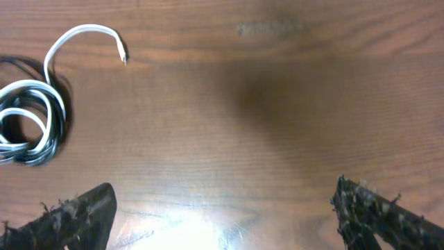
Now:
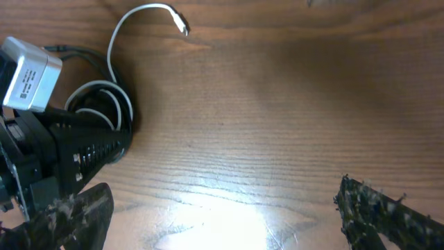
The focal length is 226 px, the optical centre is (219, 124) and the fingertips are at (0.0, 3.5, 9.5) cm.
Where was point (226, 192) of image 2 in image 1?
[174, 196]
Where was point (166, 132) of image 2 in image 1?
[115, 143]
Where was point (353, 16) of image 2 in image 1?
[273, 43]
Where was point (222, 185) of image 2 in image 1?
[170, 191]
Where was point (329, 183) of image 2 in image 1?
[266, 180]
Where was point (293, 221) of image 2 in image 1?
[237, 219]
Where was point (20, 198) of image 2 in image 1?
out of view
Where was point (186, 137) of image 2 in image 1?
[135, 147]
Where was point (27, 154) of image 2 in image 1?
out of view
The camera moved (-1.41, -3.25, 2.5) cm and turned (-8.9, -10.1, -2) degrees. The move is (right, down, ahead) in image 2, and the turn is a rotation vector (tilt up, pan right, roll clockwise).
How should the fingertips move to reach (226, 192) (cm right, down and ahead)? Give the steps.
In image 1: (174, 196)
Lens distortion: small
With the camera's turn undone = (174, 196) rotated by (8.9, 10.1, 2) degrees = (214, 157)
Disparity in y = 157 - 192 = -35 px
Pixels from centre = 157 - 124 = 33 px
Depth = (focal length * move down - pixels from centre * move ahead) / disparity = (226 * (-3.25) - 33 * 2.5) / (-35) = (-734.5 - 82.5) / (-35) = -817 / (-35) = 23.3 cm
Right of the camera = (x - centre x) * depth / focal length = (226 - 219) * 23.3 / 226 = 0.7 cm
Down from the camera = (y - centre y) * depth / focal length = (192 - 124) * 23.3 / 226 = 7.0 cm
Offset = (right, down, depth) - fingertips = (0.7, 7.0, 23.3) - (0.0, 3.5, 9.5) = (0.7, 3.5, 13.8) cm
Between the fingers? no
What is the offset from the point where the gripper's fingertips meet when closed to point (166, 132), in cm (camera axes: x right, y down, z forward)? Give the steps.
In image 1: (115, 143)
Lens distortion: small
With the camera's turn undone = (115, 143) rotated by (8.9, 10.1, 2) degrees = (160, 105)
Disparity in y = 105 - 132 = -27 px
Pixels from centre = 105 - 124 = -19 px
Depth = (focal length * move down - pixels from centre * move ahead) / disparity = (226 * (-3.25) - (-19) * 2.5) / (-27) = (-734.5 - (-47.5)) / (-27) = -687 / (-27) = 25.4 cm
Right of the camera = (x - centre x) * depth / focal length = (166 - 219) * 25.4 / 226 = -6.0 cm
Down from the camera = (y - centre y) * depth / focal length = (132 - 124) * 25.4 / 226 = 0.9 cm
Offset = (right, down, depth) - fingertips = (-6.0, 0.9, 25.4) - (0.0, 3.5, 9.5) = (-6.0, -2.6, 15.9) cm
Between the fingers? no
